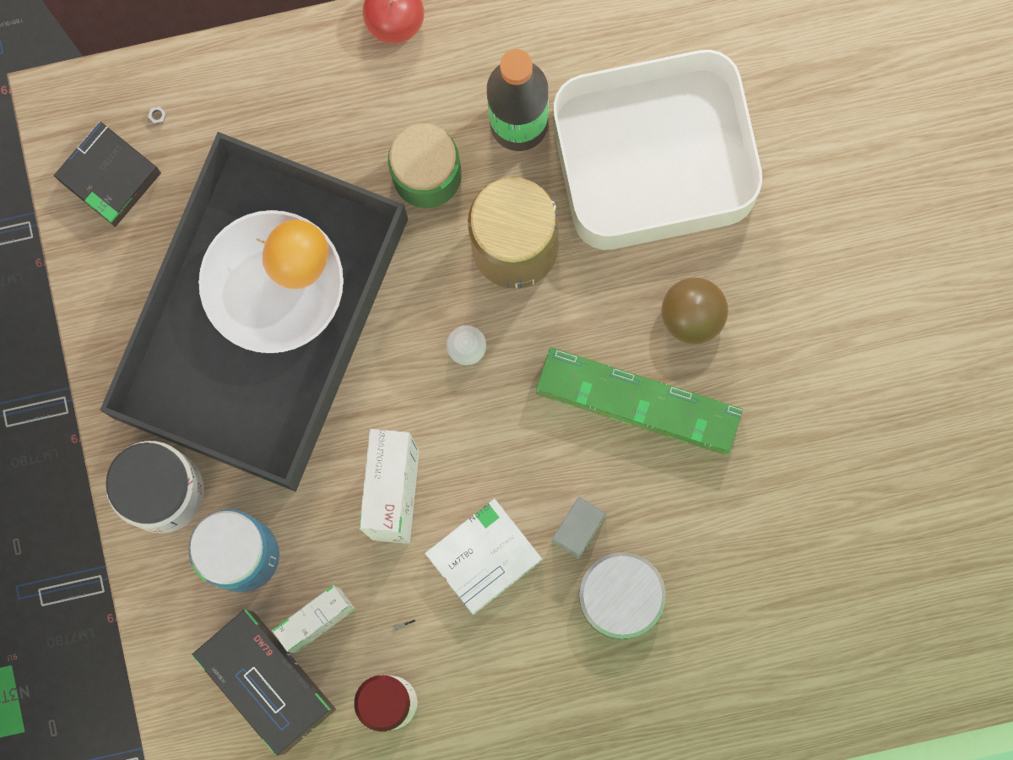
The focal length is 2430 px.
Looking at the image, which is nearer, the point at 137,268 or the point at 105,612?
the point at 137,268

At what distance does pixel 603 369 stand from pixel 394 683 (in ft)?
1.248

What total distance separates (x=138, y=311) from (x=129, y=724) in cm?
88.1

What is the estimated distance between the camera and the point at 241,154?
246.2 centimetres

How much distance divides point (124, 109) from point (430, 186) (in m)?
0.348

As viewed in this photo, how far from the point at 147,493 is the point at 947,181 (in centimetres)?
86.3

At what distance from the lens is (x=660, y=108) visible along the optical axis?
8.136ft

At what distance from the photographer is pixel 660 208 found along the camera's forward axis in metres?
2.467

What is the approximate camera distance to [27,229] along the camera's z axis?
325.3cm

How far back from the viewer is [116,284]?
2469 millimetres

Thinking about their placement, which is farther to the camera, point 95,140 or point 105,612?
point 105,612

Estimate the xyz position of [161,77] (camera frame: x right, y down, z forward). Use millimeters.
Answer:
(-355, -311, 2496)

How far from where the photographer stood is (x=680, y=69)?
246.5 cm

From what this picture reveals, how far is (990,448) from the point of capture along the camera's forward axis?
243.3 centimetres

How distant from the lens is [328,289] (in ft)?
8.017

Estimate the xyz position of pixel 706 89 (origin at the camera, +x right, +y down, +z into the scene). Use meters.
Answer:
(0.204, -0.297, 2.481)

